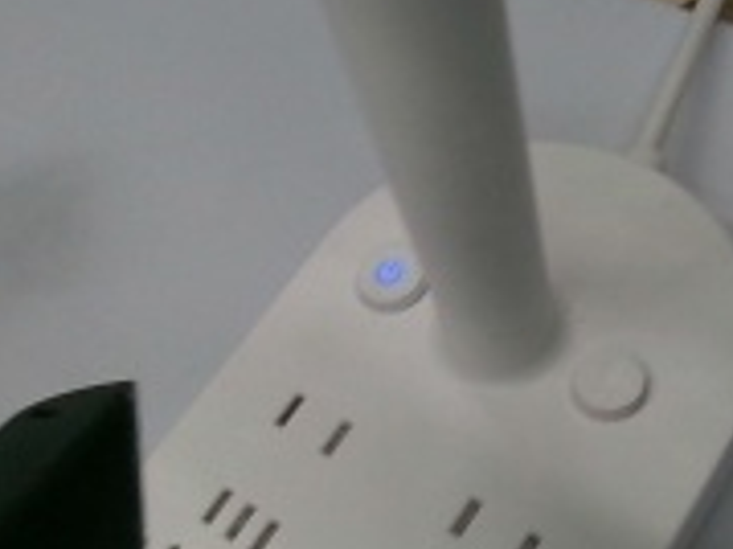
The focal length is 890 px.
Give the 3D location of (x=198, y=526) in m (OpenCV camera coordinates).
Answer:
(-0.033, 0.050, 0.172)

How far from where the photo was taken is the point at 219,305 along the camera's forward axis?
0.780ft

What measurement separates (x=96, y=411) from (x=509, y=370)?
99 millimetres

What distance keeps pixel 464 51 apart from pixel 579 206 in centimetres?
8.9

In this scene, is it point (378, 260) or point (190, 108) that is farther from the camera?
point (190, 108)

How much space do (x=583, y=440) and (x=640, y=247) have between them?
0.044 m

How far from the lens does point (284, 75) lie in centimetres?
27.9

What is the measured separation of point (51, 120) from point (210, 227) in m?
0.081

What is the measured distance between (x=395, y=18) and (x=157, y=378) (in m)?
0.149

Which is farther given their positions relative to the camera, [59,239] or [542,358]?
[59,239]

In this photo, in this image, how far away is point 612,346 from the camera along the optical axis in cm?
17.0

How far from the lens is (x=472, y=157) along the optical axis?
0.123m

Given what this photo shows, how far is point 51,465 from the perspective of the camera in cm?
7.7

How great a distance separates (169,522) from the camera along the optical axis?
0.573ft

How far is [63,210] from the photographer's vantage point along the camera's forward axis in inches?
10.75

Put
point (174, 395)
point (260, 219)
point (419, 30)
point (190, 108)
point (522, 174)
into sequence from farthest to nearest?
point (190, 108), point (260, 219), point (174, 395), point (522, 174), point (419, 30)

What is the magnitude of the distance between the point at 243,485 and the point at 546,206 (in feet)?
0.283

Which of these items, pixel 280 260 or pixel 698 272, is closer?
pixel 698 272

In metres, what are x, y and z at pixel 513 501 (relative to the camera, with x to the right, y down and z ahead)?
(0.027, 0.041, 0.157)

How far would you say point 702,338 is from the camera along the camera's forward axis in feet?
0.548

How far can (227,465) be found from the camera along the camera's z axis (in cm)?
17.8

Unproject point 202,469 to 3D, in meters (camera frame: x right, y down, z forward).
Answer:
(-0.033, 0.040, 0.179)

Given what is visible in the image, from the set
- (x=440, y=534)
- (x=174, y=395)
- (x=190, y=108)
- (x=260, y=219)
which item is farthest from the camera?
(x=190, y=108)
